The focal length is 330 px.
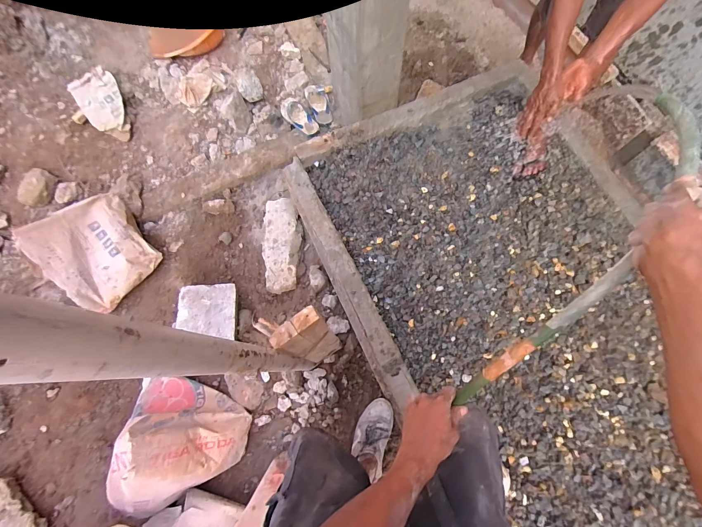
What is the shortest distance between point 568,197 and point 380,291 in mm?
753

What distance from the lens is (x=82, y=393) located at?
103.5 cm

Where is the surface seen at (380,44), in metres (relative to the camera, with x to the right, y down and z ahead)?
(0.092, -0.683, 1.021)

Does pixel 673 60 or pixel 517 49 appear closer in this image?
pixel 673 60

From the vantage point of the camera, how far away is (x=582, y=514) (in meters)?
0.906

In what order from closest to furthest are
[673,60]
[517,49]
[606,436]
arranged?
1. [606,436]
2. [673,60]
3. [517,49]

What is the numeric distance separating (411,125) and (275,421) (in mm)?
1214

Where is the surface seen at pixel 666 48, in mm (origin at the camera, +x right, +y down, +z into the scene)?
(1329, -905, 1375)

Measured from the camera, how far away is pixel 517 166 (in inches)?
47.06

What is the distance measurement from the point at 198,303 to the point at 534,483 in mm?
1185

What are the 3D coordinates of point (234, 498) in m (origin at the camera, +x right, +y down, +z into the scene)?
(-0.350, 0.705, 0.979)

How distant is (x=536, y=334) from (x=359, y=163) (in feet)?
3.189

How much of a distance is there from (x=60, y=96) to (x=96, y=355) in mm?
1820

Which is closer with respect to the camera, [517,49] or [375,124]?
[375,124]

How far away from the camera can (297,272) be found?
130.7 cm

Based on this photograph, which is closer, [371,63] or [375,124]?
[371,63]

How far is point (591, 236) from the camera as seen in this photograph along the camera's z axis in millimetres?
1122

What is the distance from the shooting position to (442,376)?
1.030 meters

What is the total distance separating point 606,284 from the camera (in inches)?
15.22

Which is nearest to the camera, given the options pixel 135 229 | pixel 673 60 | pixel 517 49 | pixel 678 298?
pixel 678 298

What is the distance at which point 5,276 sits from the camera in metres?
1.241

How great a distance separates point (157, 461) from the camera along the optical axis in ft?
2.753

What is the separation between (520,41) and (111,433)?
237.7cm
